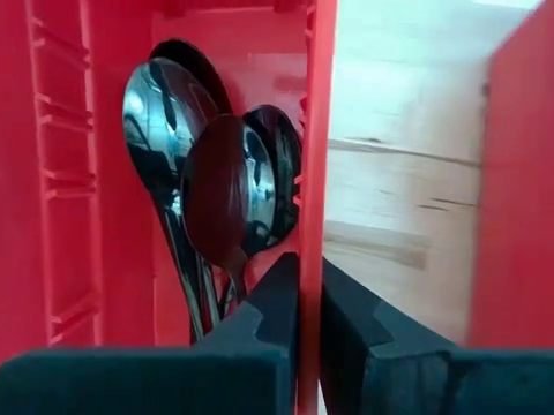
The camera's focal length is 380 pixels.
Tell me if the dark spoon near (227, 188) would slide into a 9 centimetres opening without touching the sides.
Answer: yep
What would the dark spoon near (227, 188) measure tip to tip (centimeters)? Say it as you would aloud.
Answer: six centimetres
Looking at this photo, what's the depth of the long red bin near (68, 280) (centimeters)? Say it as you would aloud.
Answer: thirteen centimetres
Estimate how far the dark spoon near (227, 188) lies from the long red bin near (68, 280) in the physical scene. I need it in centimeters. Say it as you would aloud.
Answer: seven centimetres
